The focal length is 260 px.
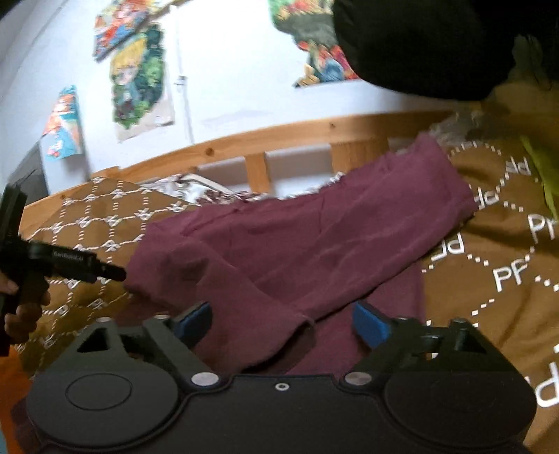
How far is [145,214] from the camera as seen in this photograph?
50.1 centimetres

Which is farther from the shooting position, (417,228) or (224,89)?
(224,89)

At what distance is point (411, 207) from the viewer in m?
0.24

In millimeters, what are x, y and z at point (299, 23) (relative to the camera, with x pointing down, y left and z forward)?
(-504, -38, 454)

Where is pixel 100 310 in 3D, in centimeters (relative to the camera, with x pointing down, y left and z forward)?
(10.3, 26.9, 30.6)

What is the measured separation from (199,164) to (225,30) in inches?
14.61

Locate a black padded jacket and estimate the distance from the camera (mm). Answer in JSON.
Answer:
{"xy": [437, 42], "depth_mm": 176}

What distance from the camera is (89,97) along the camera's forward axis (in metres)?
0.67

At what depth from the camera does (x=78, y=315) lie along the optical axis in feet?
0.95

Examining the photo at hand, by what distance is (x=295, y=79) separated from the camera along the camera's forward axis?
1.704 feet

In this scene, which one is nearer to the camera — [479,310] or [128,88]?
[479,310]

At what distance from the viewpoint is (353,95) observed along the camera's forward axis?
499 millimetres

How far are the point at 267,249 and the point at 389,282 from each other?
0.16 meters

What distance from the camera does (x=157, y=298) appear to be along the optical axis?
0.28 meters

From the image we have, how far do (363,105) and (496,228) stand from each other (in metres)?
0.44

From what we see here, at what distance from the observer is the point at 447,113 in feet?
1.32

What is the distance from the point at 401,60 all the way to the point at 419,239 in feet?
0.66
